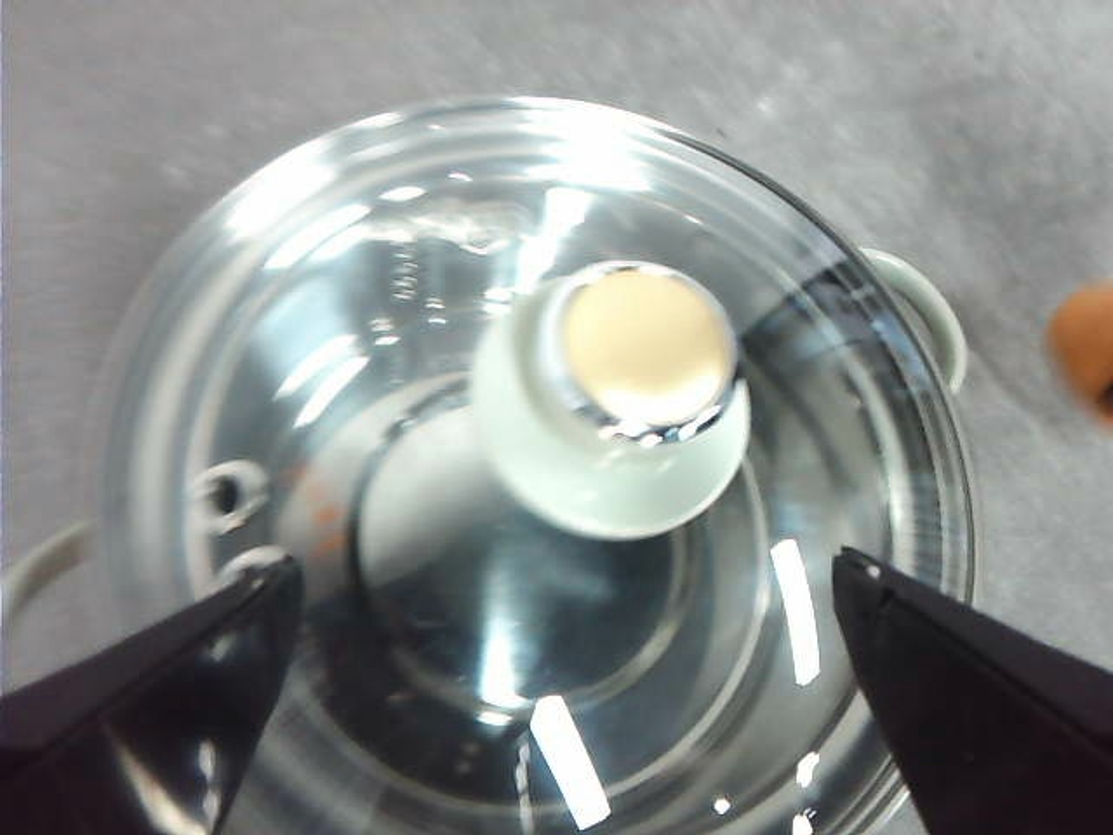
Judging from the image, how far is the pale green knob at (647, 357) from the lid at (524, 472)?
Options: 71 mm | 38 mm | 245 mm | 132 mm

38 mm

Give your best guess for how wide the pale green knob is.
Options: 33 mm | 60 mm

60 mm

Distance of the lid from the lens?
Options: 49 mm | 94 mm | 180 mm

180 mm

How far from the camera would you say the pale green knob is?
Options: 171 mm | 85 mm

171 mm

